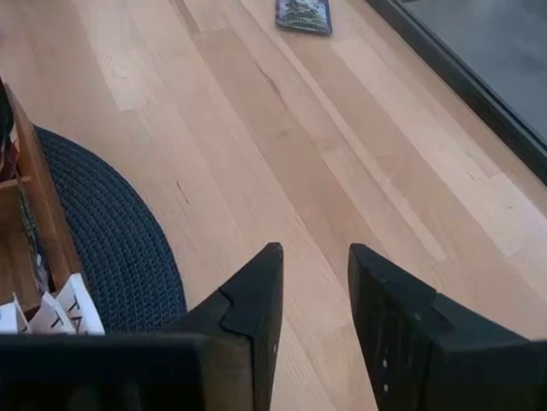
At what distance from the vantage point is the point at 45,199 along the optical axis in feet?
0.70

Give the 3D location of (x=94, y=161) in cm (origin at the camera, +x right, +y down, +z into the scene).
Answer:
(-13.7, -3.4, 28.8)

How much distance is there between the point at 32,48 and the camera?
342mm

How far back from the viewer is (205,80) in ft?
1.15

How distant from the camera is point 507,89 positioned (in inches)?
68.48

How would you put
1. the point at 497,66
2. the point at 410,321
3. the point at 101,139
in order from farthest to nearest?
the point at 497,66 > the point at 101,139 > the point at 410,321

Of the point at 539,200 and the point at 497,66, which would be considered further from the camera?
the point at 497,66

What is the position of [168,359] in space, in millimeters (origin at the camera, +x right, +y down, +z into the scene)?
(-10, 14, 35)

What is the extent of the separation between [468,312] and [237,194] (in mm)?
238

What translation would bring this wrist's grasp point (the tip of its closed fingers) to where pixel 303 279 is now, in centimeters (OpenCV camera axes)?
(0.8, 3.4, 15.7)

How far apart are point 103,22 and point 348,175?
288 millimetres

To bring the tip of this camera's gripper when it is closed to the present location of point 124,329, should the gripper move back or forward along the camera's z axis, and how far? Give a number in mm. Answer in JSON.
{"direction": "forward", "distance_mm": 120}

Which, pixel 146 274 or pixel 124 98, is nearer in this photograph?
pixel 146 274

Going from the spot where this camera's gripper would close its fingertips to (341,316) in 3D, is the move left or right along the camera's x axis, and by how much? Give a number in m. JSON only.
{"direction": "right", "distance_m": 0.033}

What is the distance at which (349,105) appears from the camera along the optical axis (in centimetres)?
36.2

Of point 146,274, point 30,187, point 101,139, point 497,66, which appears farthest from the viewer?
point 497,66

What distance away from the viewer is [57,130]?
30.0cm

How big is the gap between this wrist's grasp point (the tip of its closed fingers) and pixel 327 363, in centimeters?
15.4

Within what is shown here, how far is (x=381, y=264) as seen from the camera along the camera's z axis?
88 mm

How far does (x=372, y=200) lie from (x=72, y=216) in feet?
0.75

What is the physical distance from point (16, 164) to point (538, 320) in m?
0.37

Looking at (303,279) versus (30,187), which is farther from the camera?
(303,279)

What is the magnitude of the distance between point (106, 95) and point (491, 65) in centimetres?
204.0

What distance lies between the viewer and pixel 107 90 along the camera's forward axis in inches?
12.96

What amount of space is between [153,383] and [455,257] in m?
0.30

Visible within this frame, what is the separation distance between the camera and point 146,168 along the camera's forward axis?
294 mm

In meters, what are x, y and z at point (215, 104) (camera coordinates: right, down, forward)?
(-0.052, -0.091, 0.338)
